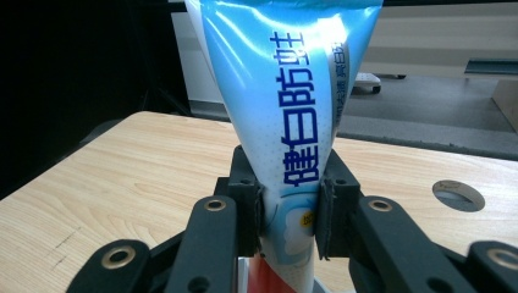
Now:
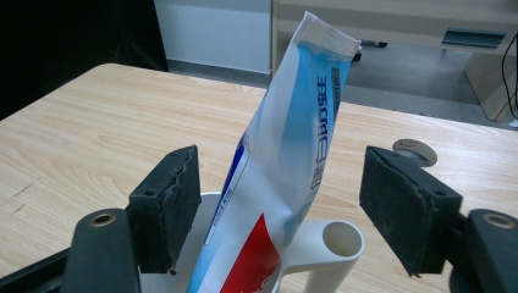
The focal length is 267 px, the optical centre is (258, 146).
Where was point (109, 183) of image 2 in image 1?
[145, 233]
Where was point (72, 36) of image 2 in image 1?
[107, 84]
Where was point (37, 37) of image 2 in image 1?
[77, 87]
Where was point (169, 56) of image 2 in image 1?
[191, 97]
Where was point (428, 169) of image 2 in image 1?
[477, 213]
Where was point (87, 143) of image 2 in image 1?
[123, 191]
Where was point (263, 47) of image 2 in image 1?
hidden
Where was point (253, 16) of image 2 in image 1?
hidden
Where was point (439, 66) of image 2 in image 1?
[464, 94]
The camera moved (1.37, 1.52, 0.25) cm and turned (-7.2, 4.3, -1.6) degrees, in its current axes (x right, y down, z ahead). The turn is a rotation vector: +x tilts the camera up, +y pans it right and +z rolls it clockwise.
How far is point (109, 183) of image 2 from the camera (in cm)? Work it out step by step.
Same point in image 1: (145, 233)
Lens distortion: small
With the camera's turn undone = (145, 233) rotated by (7.2, -4.3, 1.6) degrees = (123, 196)
Shift in x = 123 - 109 = 14 px
Pixels from centre = 123 - 258 = -135 px
Depth = (focal length * move right - pixels from centre * move ahead) / shift = (267 * 1.37 - (-135) * 0.25) / 14 = (365.79 - (-33.75)) / 14 = 399.54 / 14 = 28.5 cm
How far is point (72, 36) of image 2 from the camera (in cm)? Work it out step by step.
Same point in image 1: (107, 84)
Lens distortion: small
With the camera's turn undone = (107, 84) rotated by (7.2, -4.3, 1.6) degrees = (75, 38)
Shift in x = 75 - 72 = 3 px, too small to triangulate
Depth ≈ 125.2 cm
